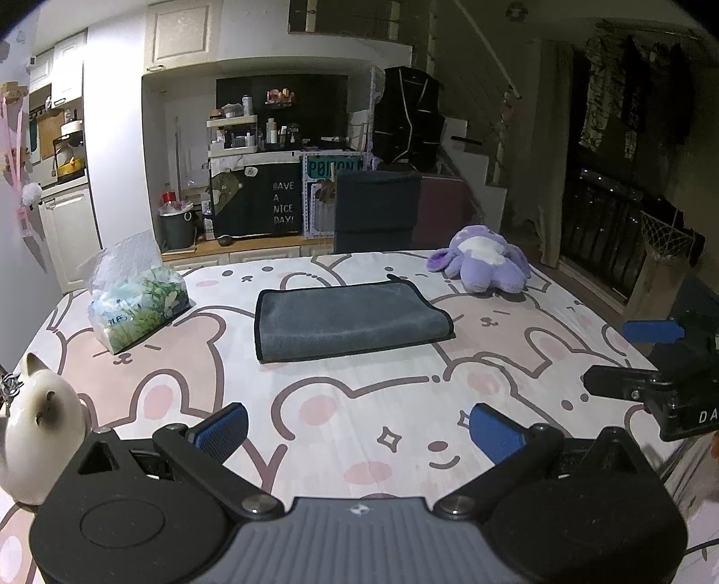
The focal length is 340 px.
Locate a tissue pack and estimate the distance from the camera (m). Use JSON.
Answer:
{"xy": [135, 306], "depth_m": 0.445}

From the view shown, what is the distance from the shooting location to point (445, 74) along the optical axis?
1.76 meters

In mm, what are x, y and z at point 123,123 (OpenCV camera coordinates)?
(-1430, -1250, 1383)

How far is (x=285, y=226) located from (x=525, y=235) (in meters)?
2.23

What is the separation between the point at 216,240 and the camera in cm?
216.8

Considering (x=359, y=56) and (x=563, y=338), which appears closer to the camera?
(x=563, y=338)

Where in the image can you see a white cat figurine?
[41, 427]

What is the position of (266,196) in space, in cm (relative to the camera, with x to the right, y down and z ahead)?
(-61.0, -87.3, 205.7)

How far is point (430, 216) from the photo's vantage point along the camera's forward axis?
204.4 centimetres

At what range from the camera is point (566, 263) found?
8.886 ft

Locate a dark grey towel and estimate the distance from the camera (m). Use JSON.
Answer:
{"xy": [348, 321], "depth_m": 0.529}

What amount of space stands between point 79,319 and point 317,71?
231.8 centimetres

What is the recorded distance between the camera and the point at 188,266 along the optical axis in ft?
6.79

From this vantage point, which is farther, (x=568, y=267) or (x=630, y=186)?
(x=568, y=267)

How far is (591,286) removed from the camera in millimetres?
2422

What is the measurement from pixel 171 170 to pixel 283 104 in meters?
0.98

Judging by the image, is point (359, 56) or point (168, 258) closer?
point (359, 56)

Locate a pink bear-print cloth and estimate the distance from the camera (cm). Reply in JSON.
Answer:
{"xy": [360, 413], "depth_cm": 39.3}

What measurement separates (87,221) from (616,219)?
13.286ft

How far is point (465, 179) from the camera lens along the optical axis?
223.1 cm

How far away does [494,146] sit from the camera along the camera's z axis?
84.26 inches

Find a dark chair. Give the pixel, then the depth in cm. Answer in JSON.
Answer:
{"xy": [378, 211], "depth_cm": 135.3}

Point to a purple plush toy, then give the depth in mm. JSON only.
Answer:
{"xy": [483, 265], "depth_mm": 635}
